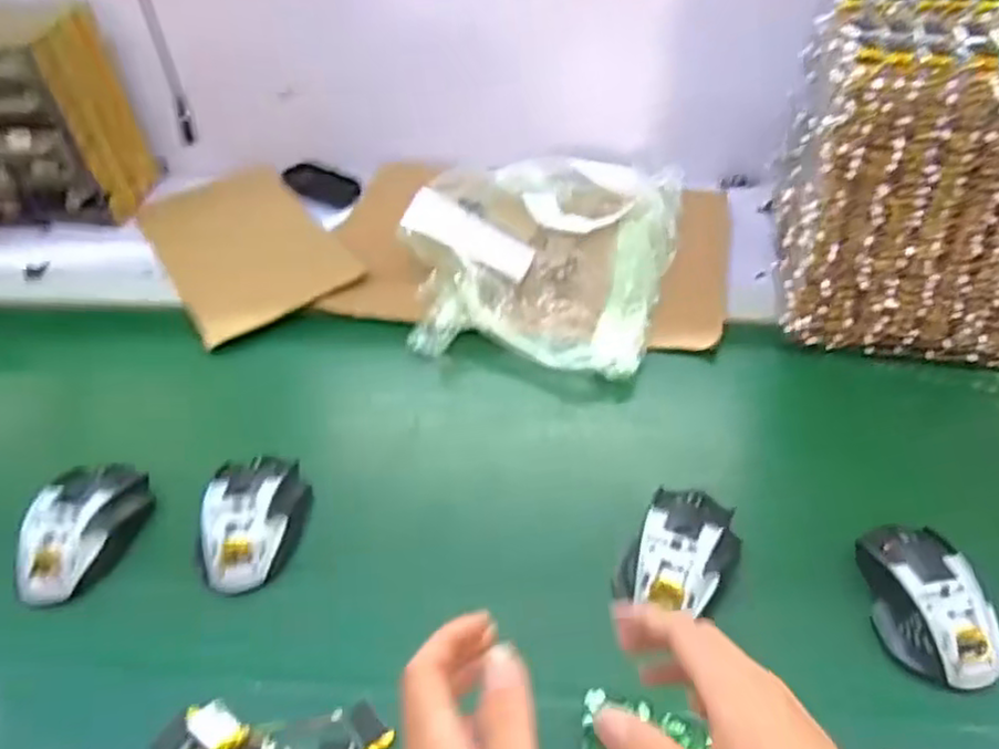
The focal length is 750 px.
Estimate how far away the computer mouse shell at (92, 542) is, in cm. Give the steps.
Endpoints: (124, 464), (23, 603)
Actual span ≈ 12.8 cm
Span in pixels = √((124 - 23)² + (603 - 464)²) = 172 px
Depth = focal length × actual span / span in pixels = 750 × 12.8 / 172 = 55.8 cm
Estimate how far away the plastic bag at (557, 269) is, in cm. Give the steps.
Endpoints: (399, 232), (677, 232)
Actual span ≈ 29.6 cm
Span in pixels = 677 - 399 = 278 px
Depth = focal length × actual span / span in pixels = 750 × 29.6 / 278 = 79.9 cm
